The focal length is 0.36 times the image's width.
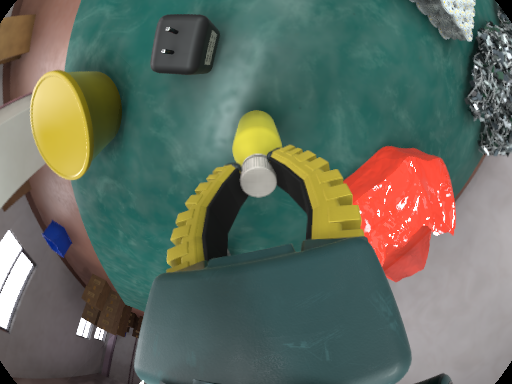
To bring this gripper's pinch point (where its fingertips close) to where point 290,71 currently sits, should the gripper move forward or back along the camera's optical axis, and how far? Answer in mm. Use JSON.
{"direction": "forward", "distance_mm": 49}

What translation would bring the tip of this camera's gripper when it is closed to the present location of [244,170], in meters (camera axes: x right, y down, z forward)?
(-0.010, -0.001, -0.012)

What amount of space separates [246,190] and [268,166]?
23mm

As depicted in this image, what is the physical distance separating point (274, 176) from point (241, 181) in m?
0.023

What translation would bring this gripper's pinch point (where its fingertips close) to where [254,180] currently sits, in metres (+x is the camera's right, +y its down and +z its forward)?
(-0.003, 0.006, -0.012)

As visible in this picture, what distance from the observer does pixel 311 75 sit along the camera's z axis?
191mm

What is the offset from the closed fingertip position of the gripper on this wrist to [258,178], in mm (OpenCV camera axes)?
(0, 5, -13)

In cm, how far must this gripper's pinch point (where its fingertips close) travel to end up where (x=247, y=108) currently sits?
12.1

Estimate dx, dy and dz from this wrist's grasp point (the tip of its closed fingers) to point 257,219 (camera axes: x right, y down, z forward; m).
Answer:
(0.001, 0.065, 0.195)

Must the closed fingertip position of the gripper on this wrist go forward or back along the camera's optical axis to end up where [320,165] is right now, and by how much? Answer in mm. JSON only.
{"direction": "back", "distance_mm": 45}

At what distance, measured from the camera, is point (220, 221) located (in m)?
0.111

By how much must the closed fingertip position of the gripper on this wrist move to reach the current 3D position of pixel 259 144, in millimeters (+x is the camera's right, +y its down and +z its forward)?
(1, -24, 7)

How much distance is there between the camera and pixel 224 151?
254 millimetres

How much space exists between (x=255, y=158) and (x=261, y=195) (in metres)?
0.027

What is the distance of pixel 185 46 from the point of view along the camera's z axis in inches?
4.42

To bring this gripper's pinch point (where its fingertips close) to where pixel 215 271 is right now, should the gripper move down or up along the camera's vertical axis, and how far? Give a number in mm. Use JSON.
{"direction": "down", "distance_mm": 39}

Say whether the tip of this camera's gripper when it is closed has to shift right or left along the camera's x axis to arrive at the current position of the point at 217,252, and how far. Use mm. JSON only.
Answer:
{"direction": "left", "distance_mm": 22}

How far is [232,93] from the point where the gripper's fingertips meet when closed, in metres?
0.130

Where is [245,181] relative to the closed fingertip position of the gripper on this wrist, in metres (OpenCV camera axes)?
(-0.009, 0.007, -0.012)

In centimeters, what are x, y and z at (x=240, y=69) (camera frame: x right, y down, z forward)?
(-1.9, -14.7, 18.7)
